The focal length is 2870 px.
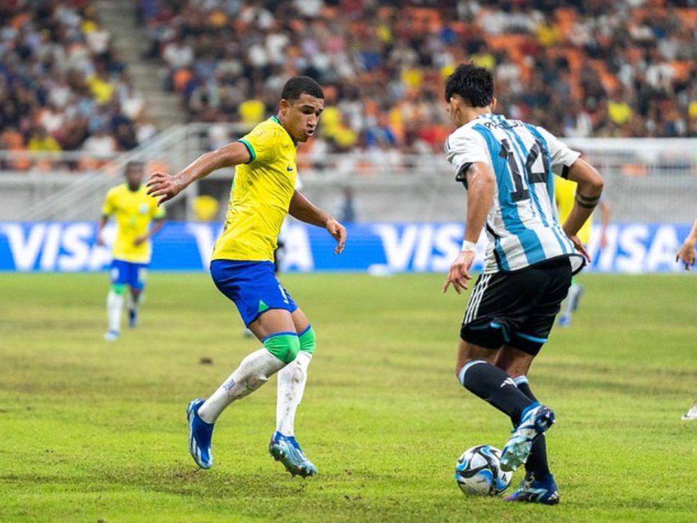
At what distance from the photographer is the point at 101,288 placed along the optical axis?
56486mm

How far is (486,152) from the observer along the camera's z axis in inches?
592

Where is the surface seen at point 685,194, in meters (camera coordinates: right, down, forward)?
(8.07, -1.60, 68.68)

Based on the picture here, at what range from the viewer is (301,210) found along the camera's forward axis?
18.6 metres

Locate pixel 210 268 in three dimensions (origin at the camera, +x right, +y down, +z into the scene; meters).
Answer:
(-0.85, 0.04, 17.62)

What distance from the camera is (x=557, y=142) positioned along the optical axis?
52.4 ft

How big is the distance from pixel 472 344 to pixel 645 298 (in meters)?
36.8

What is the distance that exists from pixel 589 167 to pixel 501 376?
1.47 meters

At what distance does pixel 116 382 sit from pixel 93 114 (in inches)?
1710

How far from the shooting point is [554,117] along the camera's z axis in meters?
75.6

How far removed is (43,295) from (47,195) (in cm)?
1553

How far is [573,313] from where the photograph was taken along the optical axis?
45436 millimetres

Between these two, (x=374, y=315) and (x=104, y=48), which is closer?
(x=374, y=315)

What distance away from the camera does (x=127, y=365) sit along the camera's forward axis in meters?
31.2

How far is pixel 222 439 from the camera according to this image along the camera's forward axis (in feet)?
67.1

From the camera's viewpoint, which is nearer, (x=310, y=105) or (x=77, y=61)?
(x=310, y=105)

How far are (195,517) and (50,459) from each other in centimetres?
406

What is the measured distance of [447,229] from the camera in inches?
2676

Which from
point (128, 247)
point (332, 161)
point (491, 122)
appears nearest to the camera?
point (491, 122)

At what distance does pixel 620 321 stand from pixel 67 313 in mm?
8800

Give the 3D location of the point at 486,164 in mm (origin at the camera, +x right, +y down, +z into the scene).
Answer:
(715, -503, 14861)

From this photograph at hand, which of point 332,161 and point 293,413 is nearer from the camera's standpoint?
point 293,413

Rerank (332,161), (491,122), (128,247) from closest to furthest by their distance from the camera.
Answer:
(491,122) → (128,247) → (332,161)
